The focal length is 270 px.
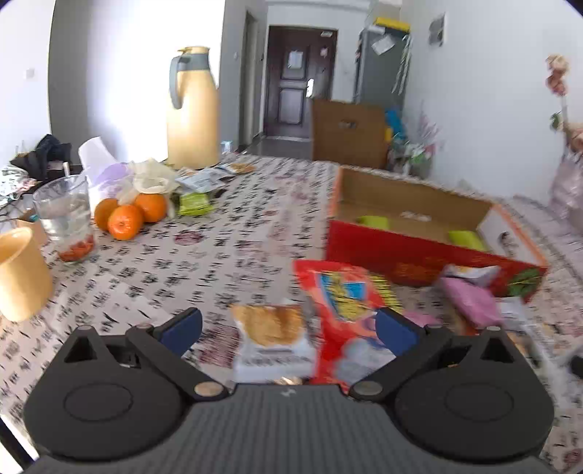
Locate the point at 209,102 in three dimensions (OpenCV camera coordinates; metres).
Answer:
(-0.187, -0.330, 0.562)

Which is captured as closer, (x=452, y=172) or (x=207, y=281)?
(x=207, y=281)

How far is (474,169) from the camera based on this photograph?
130.9 cm

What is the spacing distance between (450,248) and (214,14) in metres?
2.930

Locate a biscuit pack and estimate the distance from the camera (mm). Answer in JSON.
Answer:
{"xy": [272, 339], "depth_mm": 197}

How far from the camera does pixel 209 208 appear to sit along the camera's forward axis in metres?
0.418

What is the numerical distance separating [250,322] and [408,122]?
293.6 cm

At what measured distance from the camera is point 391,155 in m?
2.260

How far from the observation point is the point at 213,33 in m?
2.016

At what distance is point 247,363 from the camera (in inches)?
6.77

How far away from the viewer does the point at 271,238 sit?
38.1 cm

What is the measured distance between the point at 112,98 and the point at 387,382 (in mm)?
3537

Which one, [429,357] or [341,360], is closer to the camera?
[429,357]

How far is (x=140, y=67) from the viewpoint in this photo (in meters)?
2.171

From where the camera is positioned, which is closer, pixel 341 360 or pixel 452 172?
pixel 341 360

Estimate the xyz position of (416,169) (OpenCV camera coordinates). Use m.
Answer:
(1.065, -0.616, 2.052)

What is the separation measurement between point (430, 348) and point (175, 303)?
248mm

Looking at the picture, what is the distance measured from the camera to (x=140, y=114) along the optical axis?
2462 mm
